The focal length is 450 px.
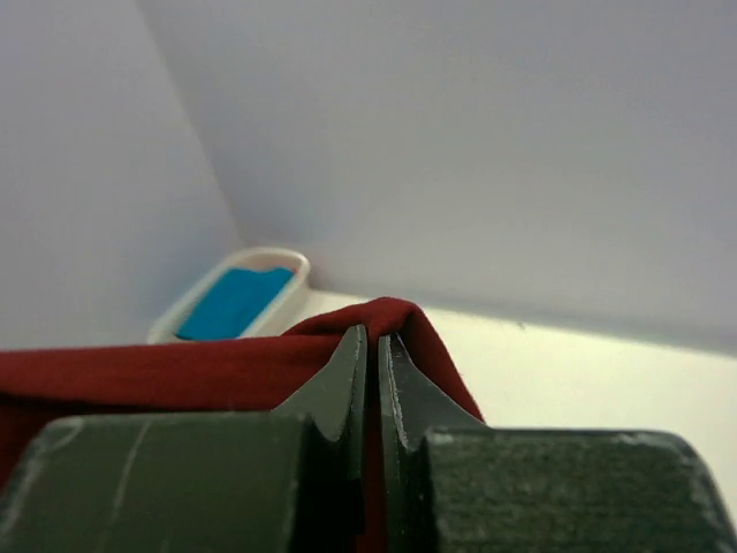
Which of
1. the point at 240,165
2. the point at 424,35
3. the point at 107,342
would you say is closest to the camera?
the point at 424,35

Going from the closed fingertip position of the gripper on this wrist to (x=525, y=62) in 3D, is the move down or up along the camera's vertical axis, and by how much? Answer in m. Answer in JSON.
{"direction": "up", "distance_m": 0.311}

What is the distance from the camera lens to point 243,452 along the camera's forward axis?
32 millimetres

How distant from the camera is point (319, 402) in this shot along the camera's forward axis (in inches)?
3.34

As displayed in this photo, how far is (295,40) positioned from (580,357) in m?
0.707

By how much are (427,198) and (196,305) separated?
0.569 m

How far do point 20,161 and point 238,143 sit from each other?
0.373 metres

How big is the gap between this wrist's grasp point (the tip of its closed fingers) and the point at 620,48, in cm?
57.4

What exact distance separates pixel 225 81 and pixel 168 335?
52.4 centimetres

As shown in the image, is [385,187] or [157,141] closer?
[385,187]

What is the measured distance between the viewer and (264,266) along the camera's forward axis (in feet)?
3.615

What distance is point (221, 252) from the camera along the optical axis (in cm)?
108.7

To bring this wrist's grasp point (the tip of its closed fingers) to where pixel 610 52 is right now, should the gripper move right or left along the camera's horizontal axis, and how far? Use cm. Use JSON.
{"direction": "right", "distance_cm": 28.6}

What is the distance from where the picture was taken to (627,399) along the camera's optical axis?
26.98 inches

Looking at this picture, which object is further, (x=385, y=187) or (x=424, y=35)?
(x=385, y=187)

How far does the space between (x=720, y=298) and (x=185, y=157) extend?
3.326ft

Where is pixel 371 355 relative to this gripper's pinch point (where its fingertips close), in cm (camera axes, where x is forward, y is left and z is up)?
(-2.0, 0.0, -0.3)

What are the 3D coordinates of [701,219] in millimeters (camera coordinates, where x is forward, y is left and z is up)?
(617, -447, 89)

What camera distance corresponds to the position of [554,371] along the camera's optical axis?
755mm

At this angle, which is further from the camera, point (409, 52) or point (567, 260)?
point (567, 260)

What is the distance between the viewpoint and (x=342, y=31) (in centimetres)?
68.4

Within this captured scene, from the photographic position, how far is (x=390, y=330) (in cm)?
13.4

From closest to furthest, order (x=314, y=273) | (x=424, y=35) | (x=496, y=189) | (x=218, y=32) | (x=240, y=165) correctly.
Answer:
(x=424, y=35) → (x=496, y=189) → (x=218, y=32) → (x=240, y=165) → (x=314, y=273)

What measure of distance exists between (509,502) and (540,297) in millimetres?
847

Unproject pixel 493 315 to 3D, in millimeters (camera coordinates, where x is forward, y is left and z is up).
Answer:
(895, -228, -62)

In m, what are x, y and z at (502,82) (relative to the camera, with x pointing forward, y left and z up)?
(0.625, -0.173, 0.279)

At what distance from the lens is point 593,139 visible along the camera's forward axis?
617 mm
